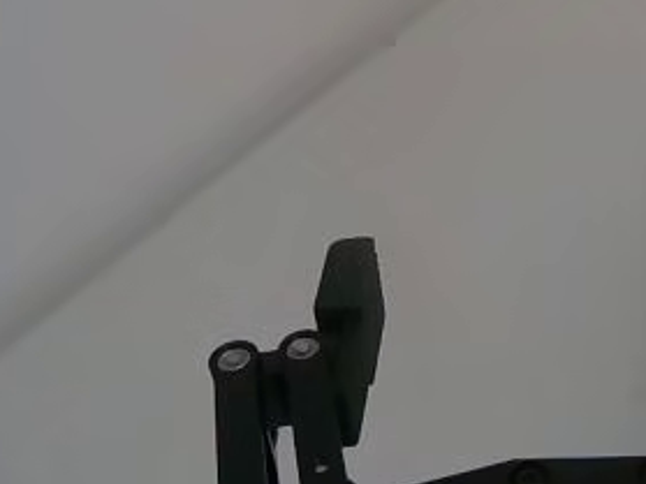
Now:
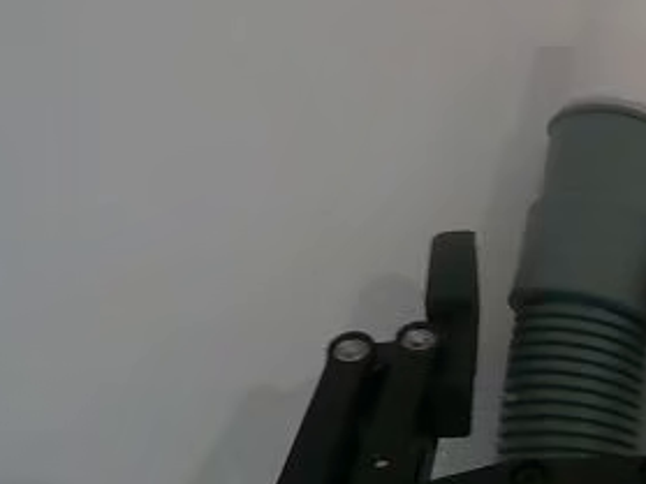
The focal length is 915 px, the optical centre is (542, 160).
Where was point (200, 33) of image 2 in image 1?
[490, 144]
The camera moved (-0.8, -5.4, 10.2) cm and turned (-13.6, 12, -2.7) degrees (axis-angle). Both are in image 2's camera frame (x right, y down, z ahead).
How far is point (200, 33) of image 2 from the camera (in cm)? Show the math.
Same point in image 1: (490, 144)
Lens distortion: small
Corrected for the turn = (490, 144) rotated by (13.6, -12, 2.7) degrees = (293, -91)
Parallax in y = -91 - 33 = -124 px
Pixels from centre = -91 - 160 = -251 px
Depth = (focal length * move down - pixels from centre * move ahead) / parallax = (915 * (-5.4) - (-251) * 10.2) / (-124) = (-4941 - (-2560.2)) / (-124) = -2380.8 / (-124) = 19.2 cm
